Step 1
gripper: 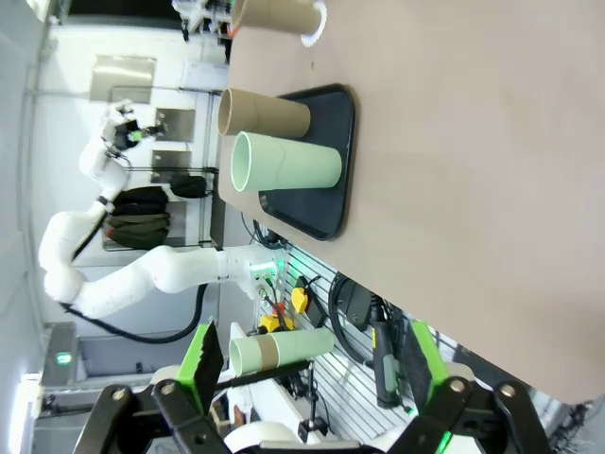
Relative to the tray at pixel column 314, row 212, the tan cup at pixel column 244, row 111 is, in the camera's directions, 11.8 centimetres left, 16.6 centimetres up and 7.2 centimetres back.
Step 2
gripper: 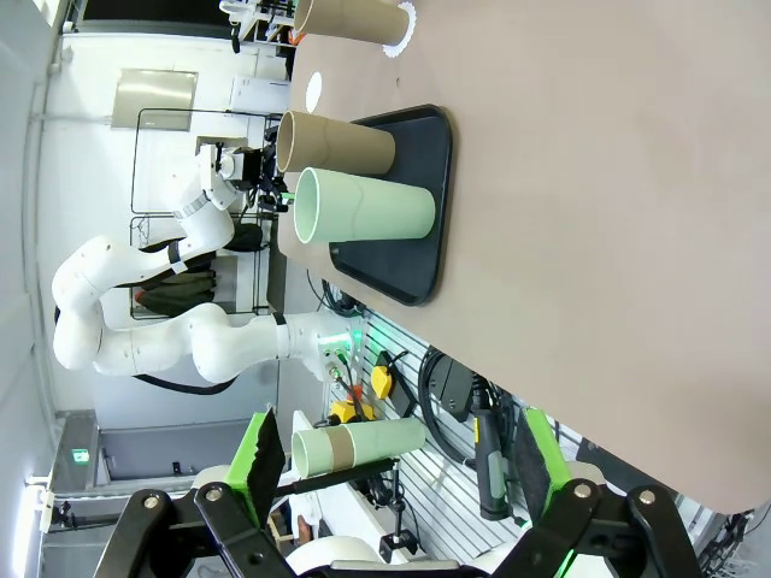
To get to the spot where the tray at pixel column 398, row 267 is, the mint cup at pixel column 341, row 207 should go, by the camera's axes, 6.5 centimetres right, 5.3 centimetres down and 16.0 centimetres forward.
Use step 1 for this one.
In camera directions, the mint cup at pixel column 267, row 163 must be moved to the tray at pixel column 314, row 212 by 6.8 centimetres right, 5.7 centimetres down and 15.2 centimetres forward.
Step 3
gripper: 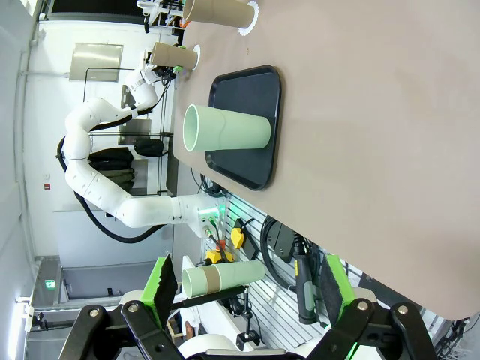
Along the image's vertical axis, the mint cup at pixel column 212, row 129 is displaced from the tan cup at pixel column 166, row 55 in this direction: down.
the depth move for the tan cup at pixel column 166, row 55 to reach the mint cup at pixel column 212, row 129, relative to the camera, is closer
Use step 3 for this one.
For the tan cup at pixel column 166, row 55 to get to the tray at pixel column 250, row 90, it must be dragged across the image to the right.
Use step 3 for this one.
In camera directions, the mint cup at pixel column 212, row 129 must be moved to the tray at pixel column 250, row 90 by 7.1 centimetres right, 12.2 centimetres up and 13.3 centimetres forward.
